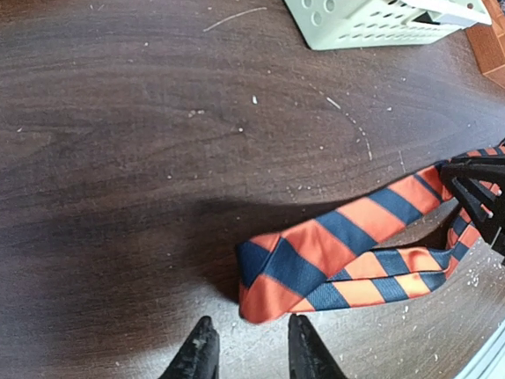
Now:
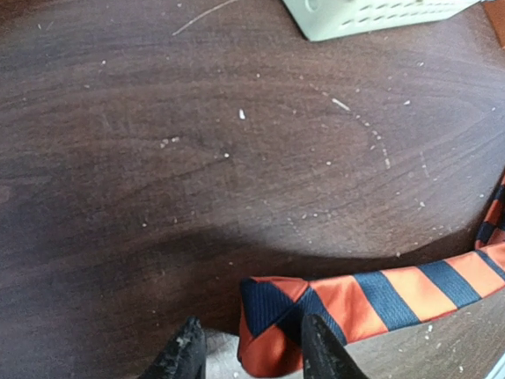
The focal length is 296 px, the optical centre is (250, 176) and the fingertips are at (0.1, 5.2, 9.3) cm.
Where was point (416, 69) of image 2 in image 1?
[399, 82]
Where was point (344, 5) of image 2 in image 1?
[341, 22]
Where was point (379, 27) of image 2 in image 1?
[369, 44]
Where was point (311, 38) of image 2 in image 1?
[313, 47]
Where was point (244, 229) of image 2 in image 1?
[250, 191]
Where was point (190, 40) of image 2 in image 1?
[217, 37]
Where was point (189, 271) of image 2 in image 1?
[203, 221]
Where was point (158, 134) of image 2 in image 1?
[187, 106]
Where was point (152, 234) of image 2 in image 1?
[175, 185]
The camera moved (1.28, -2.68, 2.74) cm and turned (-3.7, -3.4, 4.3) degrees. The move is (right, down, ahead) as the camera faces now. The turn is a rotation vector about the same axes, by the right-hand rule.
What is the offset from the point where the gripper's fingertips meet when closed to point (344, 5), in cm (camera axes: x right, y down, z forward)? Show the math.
Same point in image 1: (341, 22)
Lens distortion: too large to triangulate
Estimated depth ≈ 12.0 cm
Right of the camera ≈ 4.5 cm
Down from the camera ≈ -8.1 cm
Offset = (right, down, depth) - fingertips = (4.5, -8.1, 12.0) - (0.1, 5.2, 9.3) = (4.4, -13.3, 2.7) cm
If I closed now, would that point be between the fingertips? no
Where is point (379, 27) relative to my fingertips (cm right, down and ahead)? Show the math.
Same point in image 1: (369, 44)
Lens distortion: large, but it mostly cancels out here
Corrected for the turn = (369, 44) rotated by (3.7, 3.4, -4.3) degrees = (383, 7)
Disparity in y = 7 - 27 = -20 px
Pixels from centre = 7 - 176 = -169 px
Depth = (focal length · move down - pixels from centre · move ahead) / disparity = (296 · (-2.68) - (-169) · 2.74) / (-20) = (-793.28 - (-463.06)) / (-20) = -330.22 / (-20) = 16.5 cm
Right of the camera ≈ 8.5 cm
Down from the camera ≈ -9.8 cm
Offset = (right, down, depth) - fingertips = (8.5, -9.8, 16.5) - (0.1, 5.2, 9.3) = (8.4, -15.0, 7.2) cm
If I closed now, would that point be between the fingertips? no
